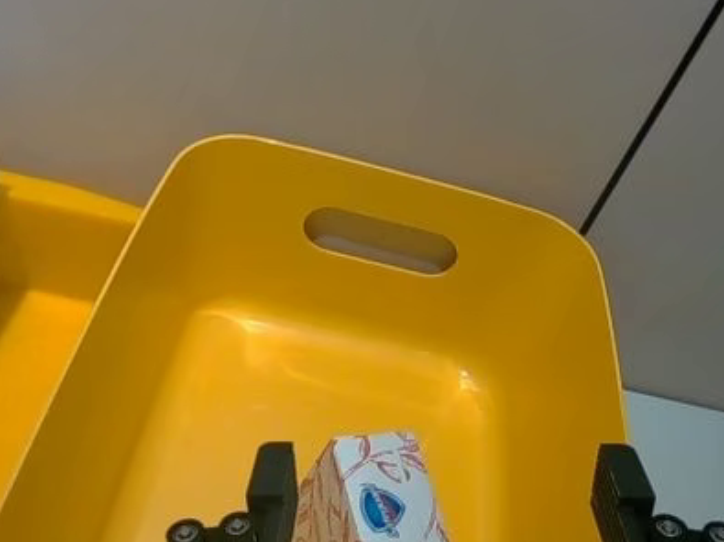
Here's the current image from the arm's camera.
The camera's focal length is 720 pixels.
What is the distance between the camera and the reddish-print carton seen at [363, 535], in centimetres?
23 centimetres.
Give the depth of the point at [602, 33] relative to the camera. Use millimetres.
287 millimetres.
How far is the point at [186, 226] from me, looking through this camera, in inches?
14 inches.
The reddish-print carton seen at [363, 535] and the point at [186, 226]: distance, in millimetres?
180 millimetres.
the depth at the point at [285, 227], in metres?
0.37 metres.
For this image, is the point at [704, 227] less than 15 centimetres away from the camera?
Nope.
